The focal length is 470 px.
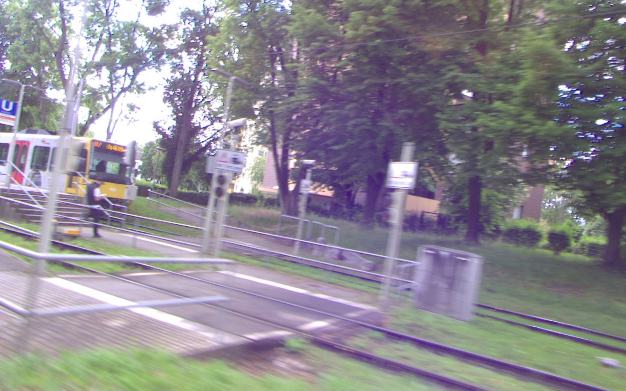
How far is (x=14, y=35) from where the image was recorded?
124 ft

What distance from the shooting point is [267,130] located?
2721 cm

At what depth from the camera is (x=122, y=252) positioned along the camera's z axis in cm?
1239

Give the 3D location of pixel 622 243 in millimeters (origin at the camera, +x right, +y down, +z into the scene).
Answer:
(11919, 1773, 17587)

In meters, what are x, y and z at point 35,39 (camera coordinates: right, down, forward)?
(-22.20, -12.07, 38.46)

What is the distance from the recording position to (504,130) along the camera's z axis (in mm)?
13523

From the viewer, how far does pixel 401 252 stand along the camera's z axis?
1779cm

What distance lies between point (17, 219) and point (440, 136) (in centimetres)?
1593

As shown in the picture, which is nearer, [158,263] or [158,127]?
[158,263]

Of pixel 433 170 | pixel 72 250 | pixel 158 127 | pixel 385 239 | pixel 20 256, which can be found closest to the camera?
pixel 20 256

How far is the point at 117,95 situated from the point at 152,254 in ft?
102

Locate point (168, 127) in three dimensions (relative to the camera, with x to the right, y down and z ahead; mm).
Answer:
(-12086, -5486, 39770)

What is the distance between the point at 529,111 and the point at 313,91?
8203mm

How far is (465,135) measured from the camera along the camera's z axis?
16719 mm

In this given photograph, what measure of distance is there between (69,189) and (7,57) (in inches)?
919

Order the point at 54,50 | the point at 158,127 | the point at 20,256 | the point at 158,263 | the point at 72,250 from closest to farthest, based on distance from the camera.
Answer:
the point at 20,256, the point at 158,263, the point at 72,250, the point at 54,50, the point at 158,127

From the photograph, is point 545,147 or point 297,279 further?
point 545,147

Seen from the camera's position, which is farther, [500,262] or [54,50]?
[54,50]

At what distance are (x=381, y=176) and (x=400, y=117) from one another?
603 centimetres

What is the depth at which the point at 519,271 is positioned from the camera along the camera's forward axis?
51.3 feet

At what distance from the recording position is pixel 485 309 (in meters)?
11.6

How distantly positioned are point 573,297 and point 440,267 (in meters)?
6.75

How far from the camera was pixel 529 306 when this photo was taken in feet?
40.7
